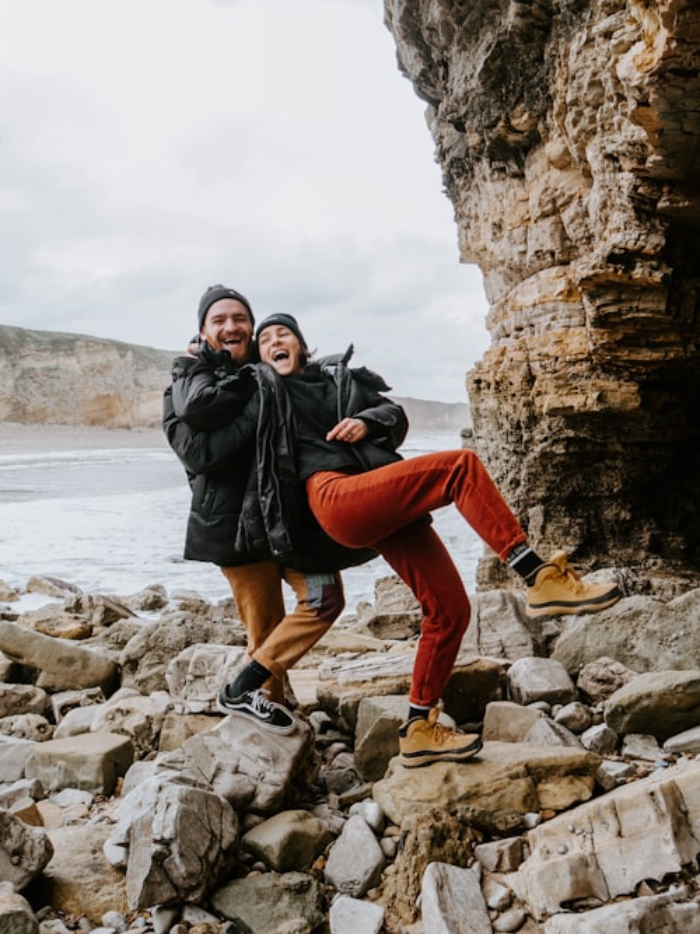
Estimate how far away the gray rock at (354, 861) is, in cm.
280.7
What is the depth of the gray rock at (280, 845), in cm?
288.4
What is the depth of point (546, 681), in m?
4.180
